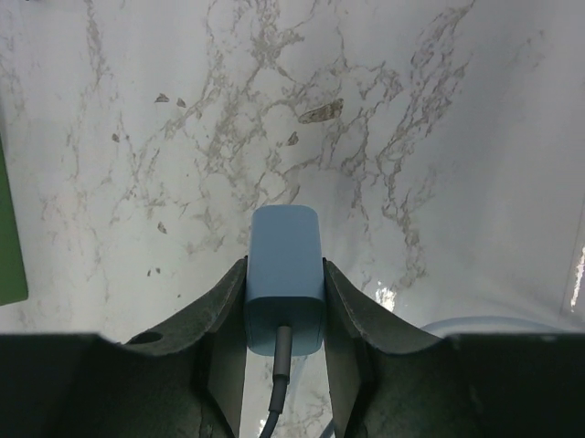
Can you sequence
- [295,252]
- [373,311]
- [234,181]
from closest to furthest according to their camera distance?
[373,311] → [295,252] → [234,181]

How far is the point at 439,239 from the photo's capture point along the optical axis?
15.9 centimetres

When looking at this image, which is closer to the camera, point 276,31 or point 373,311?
point 373,311

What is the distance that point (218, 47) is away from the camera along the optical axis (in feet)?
0.71

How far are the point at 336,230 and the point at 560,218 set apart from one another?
9.4 cm

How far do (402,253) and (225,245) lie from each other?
0.370ft

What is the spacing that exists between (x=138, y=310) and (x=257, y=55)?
0.710ft

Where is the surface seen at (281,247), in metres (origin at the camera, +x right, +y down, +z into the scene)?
(-0.004, 0.010, 0.131)

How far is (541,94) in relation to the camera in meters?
0.13

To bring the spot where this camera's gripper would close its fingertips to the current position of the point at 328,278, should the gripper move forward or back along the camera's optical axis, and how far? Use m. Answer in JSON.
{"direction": "back", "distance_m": 0.026}

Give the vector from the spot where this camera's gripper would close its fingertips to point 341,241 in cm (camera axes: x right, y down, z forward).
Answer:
(2.8, -1.0, 3.7)

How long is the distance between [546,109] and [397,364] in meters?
0.13

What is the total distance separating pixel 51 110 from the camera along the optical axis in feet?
1.08

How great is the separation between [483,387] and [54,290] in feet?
1.41

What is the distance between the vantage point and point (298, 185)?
19.6cm

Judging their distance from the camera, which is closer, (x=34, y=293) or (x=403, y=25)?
(x=403, y=25)

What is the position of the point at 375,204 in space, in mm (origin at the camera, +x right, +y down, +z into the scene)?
(41, -7, 174)

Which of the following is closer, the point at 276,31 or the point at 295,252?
the point at 295,252

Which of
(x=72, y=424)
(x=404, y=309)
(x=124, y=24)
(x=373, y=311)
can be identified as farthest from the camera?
(x=124, y=24)

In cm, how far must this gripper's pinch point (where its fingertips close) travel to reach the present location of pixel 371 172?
6.5

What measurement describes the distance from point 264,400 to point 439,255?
0.14 m

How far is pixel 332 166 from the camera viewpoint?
0.603 ft

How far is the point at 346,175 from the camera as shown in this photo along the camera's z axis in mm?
180

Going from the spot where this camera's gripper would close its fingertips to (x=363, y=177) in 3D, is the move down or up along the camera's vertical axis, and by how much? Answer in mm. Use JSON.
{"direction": "up", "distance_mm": 41}

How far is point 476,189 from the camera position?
14.9 cm

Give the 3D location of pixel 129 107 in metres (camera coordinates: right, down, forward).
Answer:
(-0.122, -0.085, 0.268)

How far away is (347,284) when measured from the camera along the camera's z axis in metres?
0.12
